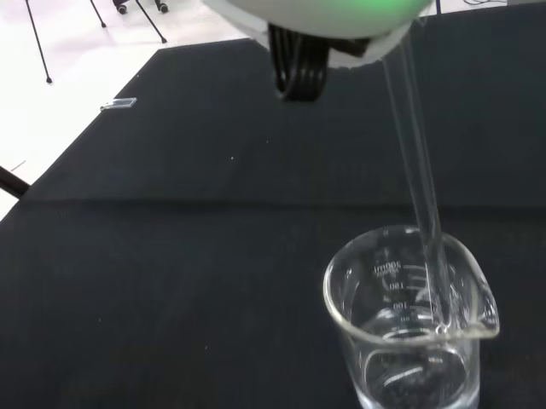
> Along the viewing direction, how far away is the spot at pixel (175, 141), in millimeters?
565mm
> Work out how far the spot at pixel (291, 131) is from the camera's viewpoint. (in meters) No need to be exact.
0.52m
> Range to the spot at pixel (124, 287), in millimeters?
414mm
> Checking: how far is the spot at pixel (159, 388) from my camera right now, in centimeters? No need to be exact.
34cm
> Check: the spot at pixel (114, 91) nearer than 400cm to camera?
yes
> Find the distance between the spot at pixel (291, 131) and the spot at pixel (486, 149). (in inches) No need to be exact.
7in
